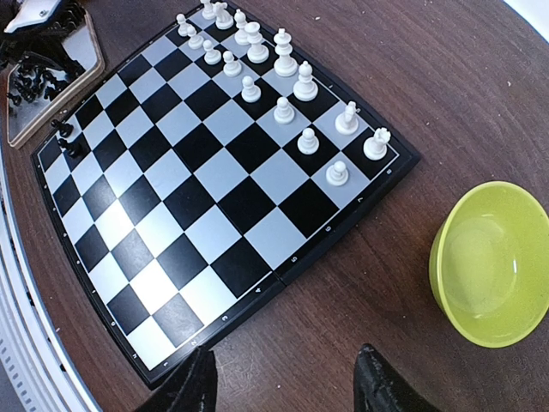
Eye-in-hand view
The camera depth at the surface at [455, 148] is 222 mm.
Depth comparison of the surface at [217, 27] and the surface at [293, 140]: the farther is the surface at [217, 27].
From the surface at [332, 198] to the surface at [217, 27] it is 205 mm.
